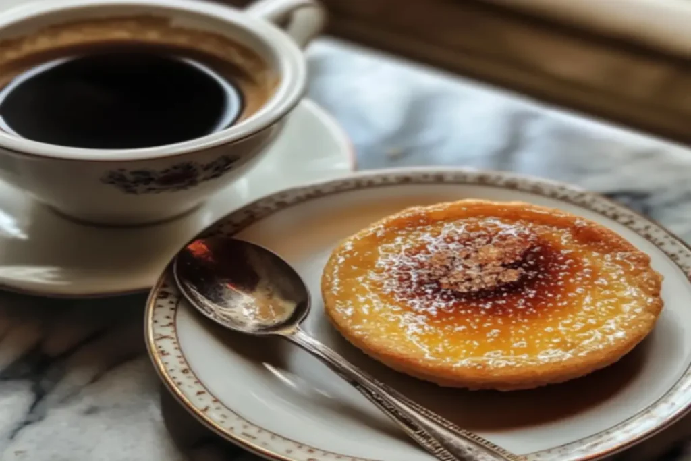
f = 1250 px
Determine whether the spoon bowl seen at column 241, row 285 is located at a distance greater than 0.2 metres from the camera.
Yep
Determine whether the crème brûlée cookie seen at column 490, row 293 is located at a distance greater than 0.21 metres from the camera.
Yep
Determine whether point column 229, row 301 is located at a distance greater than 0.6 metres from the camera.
Nope
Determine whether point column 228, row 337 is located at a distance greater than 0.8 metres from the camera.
Nope
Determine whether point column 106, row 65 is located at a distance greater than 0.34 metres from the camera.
Yep
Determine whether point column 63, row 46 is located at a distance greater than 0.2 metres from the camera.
Yep
